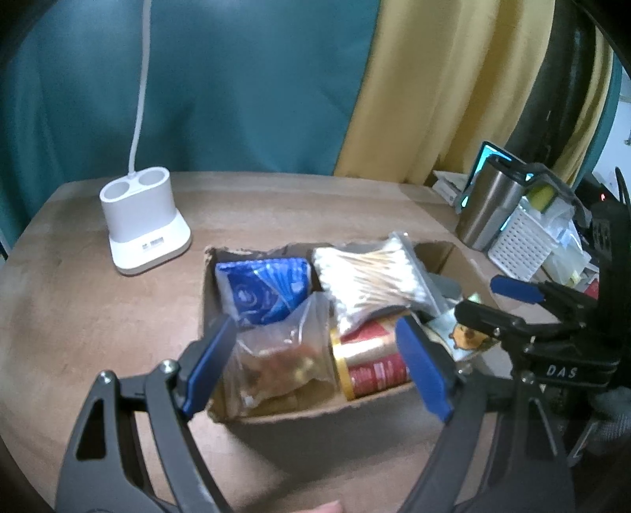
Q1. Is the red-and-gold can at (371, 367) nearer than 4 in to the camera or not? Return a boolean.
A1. false

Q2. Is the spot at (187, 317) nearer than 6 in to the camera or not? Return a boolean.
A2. false

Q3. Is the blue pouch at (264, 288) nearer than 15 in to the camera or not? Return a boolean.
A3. true

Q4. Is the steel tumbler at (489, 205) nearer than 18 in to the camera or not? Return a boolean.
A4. true

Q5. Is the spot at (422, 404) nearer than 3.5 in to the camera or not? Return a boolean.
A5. false

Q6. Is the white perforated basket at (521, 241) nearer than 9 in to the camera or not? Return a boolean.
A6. false

